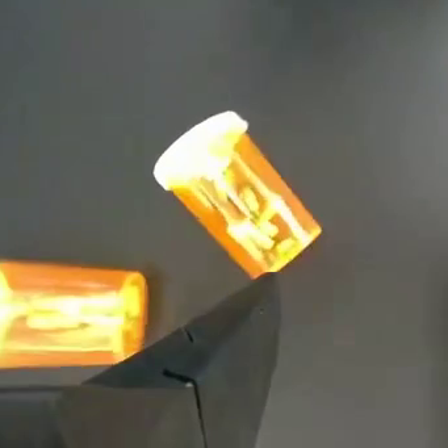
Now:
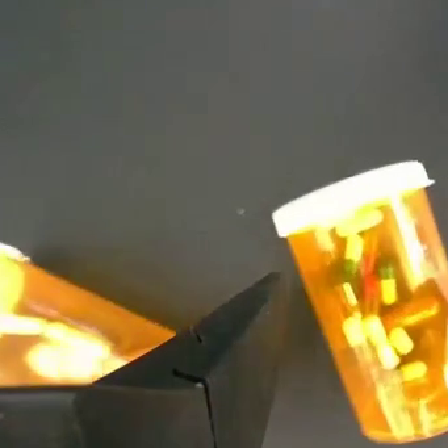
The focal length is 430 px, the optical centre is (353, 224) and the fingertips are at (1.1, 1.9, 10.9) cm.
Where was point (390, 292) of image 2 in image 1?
[253, 203]
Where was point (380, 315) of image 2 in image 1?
[251, 219]
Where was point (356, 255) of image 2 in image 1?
[224, 188]
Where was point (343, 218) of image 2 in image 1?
[206, 167]
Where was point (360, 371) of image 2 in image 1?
[250, 256]
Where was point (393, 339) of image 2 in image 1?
[264, 229]
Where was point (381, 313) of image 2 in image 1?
[251, 217]
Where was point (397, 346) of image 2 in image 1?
[268, 232]
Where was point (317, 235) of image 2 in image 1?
[192, 184]
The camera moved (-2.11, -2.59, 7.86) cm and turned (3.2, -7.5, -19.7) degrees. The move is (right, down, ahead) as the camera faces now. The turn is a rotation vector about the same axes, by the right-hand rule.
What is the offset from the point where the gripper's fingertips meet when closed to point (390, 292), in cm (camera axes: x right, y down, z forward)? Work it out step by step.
In image 1: (253, 203)
Lens distortion: small
Corrected for the turn = (253, 203) rotated by (-3.2, 7.5, 19.7) degrees = (319, 205)
Parallax in y = 205 - 292 = -87 px
Pixels from centre = 205 - 224 = -19 px
Depth = (focal length * move down - pixels from centre * move ahead) / parallax = (430 * (-2.59) - (-19) * 7.86) / (-87) = (-1113.7 - (-149.34)) / (-87) = -964.36 / (-87) = 11.1 cm
Right of the camera = (x - centre x) * depth / focal length = (390 - 353) * 11.1 / 430 = 1.0 cm
Down from the camera = (y - centre y) * depth / focal length = (292 - 224) * 11.1 / 430 = 1.8 cm
Offset = (right, down, depth) - fingertips = (1.0, 1.8, 11.1) - (1.1, 1.9, 10.9) = (-0.1, -0.1, 0.2) cm
Between the fingers? yes
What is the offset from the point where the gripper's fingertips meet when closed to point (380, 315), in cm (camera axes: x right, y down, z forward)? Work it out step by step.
In image 1: (251, 219)
Lens distortion: small
Corrected for the turn = (251, 219) rotated by (-3.2, 7.5, 19.7) degrees = (311, 219)
Parallax in y = 219 - 315 = -96 px
Pixels from centre = 219 - 224 = -5 px
Depth = (focal length * move down - pixels from centre * move ahead) / parallax = (430 * (-2.59) - (-5) * 7.86) / (-96) = (-1113.7 - (-39.3)) / (-96) = -1074.4 / (-96) = 11.2 cm
Right of the camera = (x - centre x) * depth / focal length = (380 - 353) * 11.2 / 430 = 0.7 cm
Down from the camera = (y - centre y) * depth / focal length = (315 - 224) * 11.2 / 430 = 2.4 cm
Offset = (right, down, depth) - fingertips = (0.7, 2.4, 11.2) - (1.1, 1.9, 10.9) = (-0.4, 0.5, 0.3) cm
Between the fingers? yes
